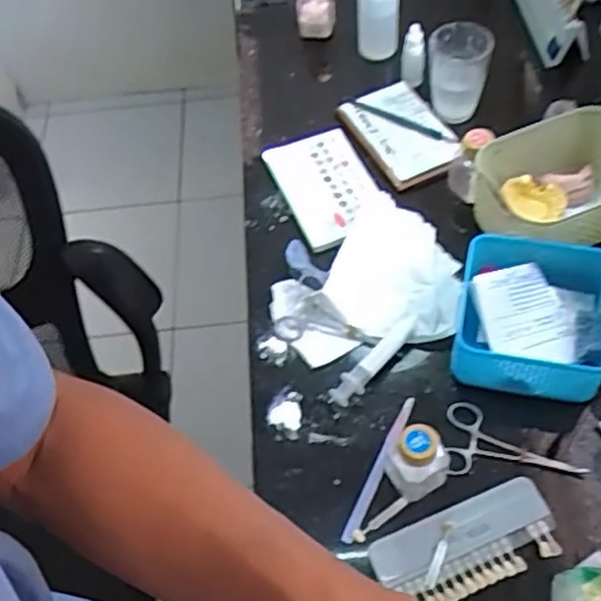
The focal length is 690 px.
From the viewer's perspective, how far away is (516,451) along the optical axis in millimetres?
584

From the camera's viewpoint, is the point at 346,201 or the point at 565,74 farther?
the point at 565,74

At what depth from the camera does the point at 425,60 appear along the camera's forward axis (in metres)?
0.841

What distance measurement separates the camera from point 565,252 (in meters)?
0.632

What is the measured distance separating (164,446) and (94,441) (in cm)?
3.4

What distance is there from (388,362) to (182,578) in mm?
350

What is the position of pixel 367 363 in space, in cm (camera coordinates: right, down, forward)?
(6.1, 5.7, 62.8)

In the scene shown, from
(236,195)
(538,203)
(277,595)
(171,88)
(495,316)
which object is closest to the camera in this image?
(277,595)

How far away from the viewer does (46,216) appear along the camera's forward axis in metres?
0.766

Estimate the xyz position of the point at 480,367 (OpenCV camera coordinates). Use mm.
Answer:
(157, 58, 592)

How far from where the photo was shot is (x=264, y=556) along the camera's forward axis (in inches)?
11.79

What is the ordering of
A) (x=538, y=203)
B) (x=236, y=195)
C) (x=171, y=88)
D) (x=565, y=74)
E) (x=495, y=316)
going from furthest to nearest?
(x=171, y=88), (x=236, y=195), (x=565, y=74), (x=538, y=203), (x=495, y=316)

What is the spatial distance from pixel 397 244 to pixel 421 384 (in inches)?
6.24

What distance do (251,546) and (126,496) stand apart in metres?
0.069

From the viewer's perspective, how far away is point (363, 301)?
693mm

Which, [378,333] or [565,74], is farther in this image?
[565,74]

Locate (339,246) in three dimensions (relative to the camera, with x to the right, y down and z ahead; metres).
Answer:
(0.042, -0.056, 0.732)

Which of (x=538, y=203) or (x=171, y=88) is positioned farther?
(x=171, y=88)

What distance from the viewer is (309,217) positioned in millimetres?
758

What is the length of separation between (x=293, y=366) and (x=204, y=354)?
3.222 ft

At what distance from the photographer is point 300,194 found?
78.4cm

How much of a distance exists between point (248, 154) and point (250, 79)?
0.148m

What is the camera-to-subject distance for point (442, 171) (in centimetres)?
76.0
